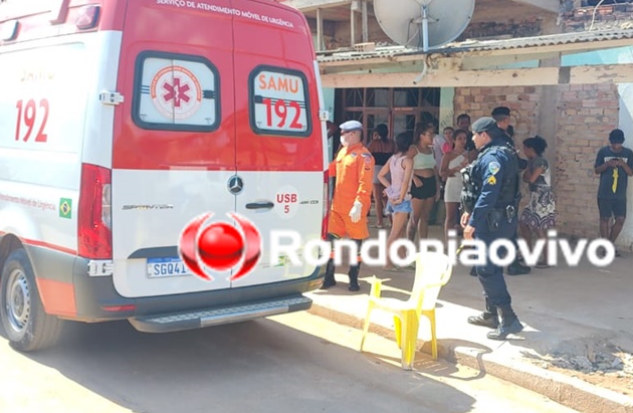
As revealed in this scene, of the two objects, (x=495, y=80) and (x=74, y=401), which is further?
(x=495, y=80)

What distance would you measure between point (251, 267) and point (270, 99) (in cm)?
121

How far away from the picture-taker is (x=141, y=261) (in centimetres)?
456

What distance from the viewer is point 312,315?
6.87m

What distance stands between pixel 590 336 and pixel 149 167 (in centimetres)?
372

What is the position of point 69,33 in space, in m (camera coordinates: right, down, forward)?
(-1.62, -1.14, 4.69)

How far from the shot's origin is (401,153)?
7.84 metres

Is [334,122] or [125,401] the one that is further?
[334,122]

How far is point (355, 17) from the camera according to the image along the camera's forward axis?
11176mm

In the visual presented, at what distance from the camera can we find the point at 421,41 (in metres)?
7.21

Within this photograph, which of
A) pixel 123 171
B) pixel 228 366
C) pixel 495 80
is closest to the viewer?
pixel 123 171

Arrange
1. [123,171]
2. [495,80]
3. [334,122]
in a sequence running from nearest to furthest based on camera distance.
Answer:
1. [123,171]
2. [495,80]
3. [334,122]

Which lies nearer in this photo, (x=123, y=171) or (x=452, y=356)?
(x=123, y=171)

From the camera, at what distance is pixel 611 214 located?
8.98 metres

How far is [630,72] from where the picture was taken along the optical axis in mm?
5378

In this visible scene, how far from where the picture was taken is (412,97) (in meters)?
11.7

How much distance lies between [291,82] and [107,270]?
6.34ft

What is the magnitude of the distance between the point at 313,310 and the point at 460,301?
1.42 m

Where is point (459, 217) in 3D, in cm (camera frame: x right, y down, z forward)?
(180, 14, 898)

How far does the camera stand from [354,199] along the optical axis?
710cm

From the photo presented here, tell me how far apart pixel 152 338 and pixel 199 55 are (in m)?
2.38

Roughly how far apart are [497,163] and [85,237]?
10.4 feet

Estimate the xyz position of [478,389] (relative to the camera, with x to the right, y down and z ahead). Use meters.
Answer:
(1.12, 1.26, 4.99)
